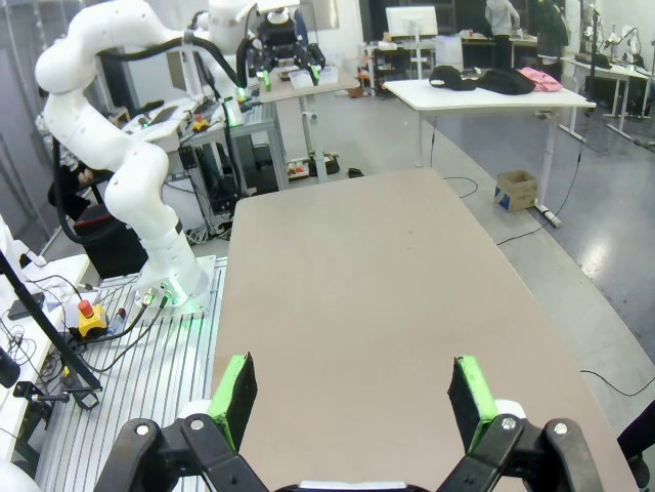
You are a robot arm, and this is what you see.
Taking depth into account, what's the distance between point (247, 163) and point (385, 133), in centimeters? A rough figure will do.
179 cm
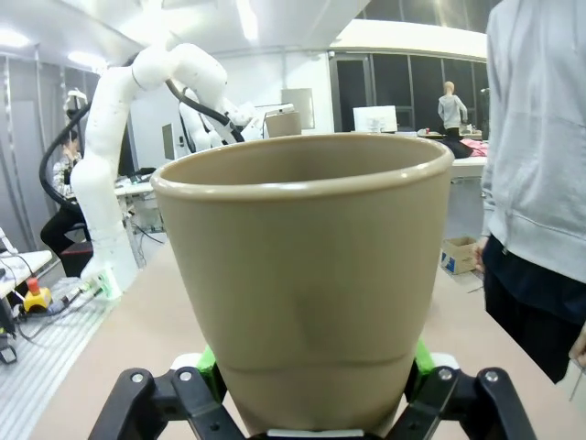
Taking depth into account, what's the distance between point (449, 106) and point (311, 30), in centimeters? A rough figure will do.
254 cm
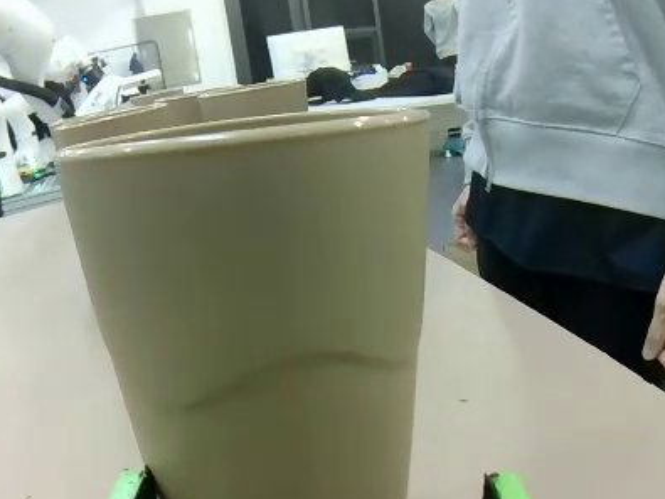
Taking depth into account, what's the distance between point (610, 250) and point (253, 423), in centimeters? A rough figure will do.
58 cm
